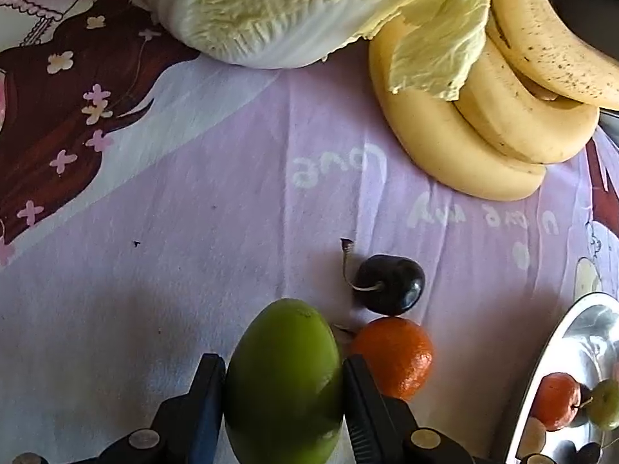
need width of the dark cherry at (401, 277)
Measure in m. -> Roughly 0.029 m.
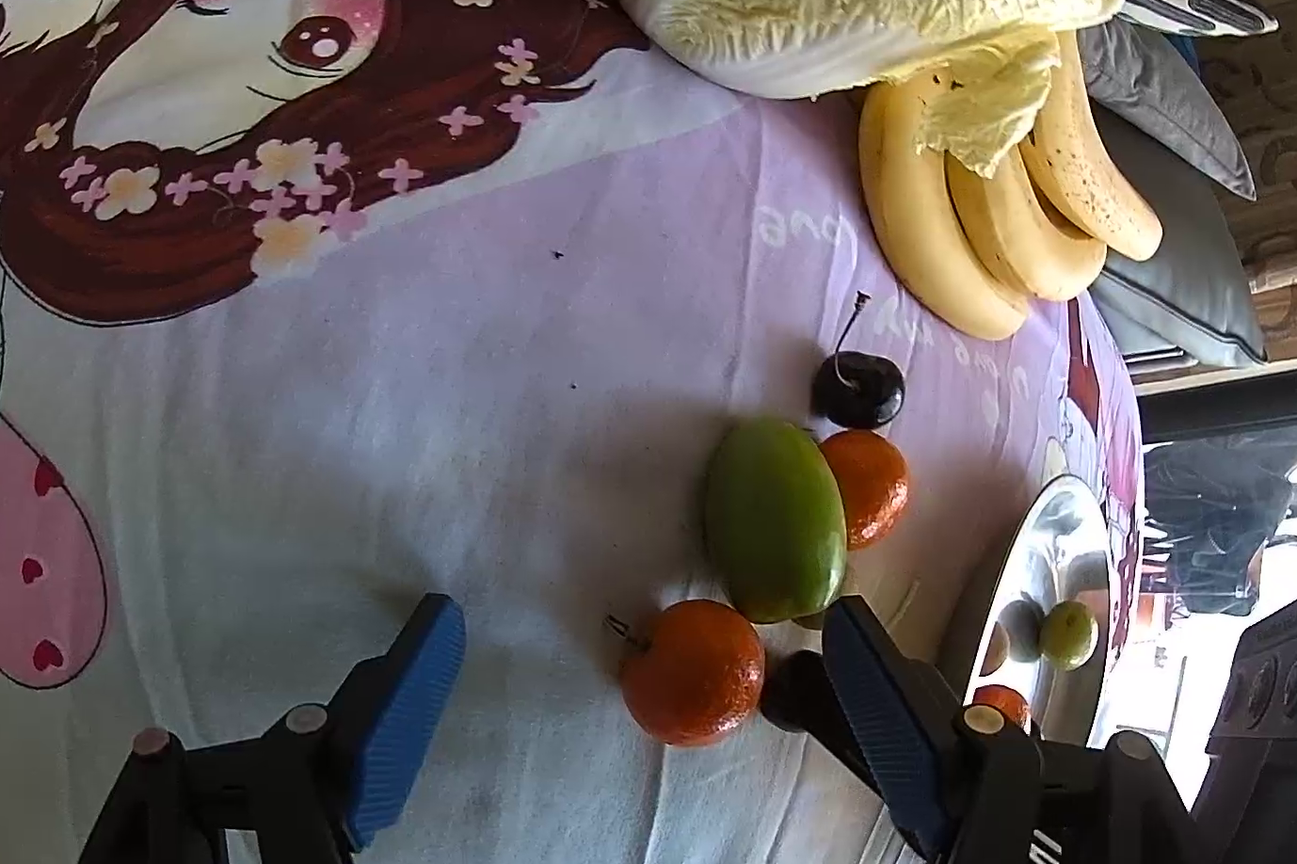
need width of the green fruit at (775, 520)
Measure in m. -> Roughly 0.035 m.
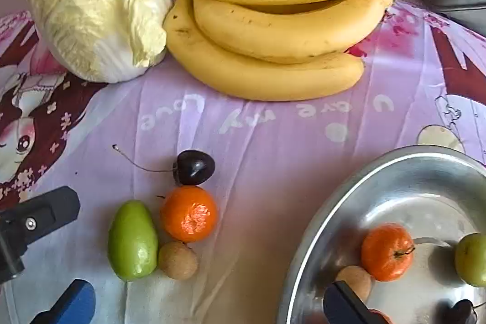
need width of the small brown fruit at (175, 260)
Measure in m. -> Roughly 0.028 m.
